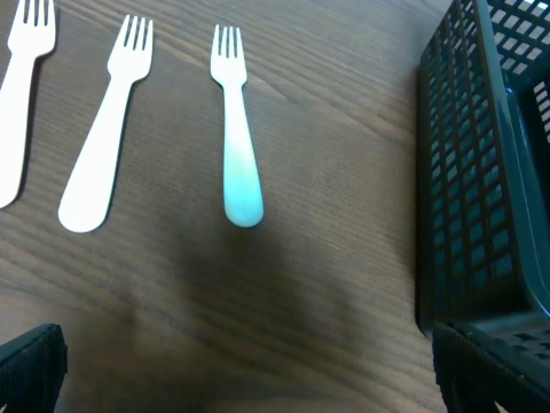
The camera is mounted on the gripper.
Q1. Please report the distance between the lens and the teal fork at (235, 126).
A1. About 24.3cm.

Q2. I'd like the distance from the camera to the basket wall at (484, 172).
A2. Estimated at 18.6cm.

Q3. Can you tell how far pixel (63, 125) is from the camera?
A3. Close to 20.9cm.

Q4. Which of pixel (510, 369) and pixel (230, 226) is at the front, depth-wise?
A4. I'd say pixel (510, 369).

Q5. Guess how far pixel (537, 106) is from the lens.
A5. The depth is 32.5cm.

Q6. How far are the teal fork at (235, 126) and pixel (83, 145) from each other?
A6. My estimate is 9.3cm.

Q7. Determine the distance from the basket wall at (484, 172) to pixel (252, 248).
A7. Roughly 12.3cm.

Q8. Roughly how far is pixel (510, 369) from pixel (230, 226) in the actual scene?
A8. Just about 15.6cm.

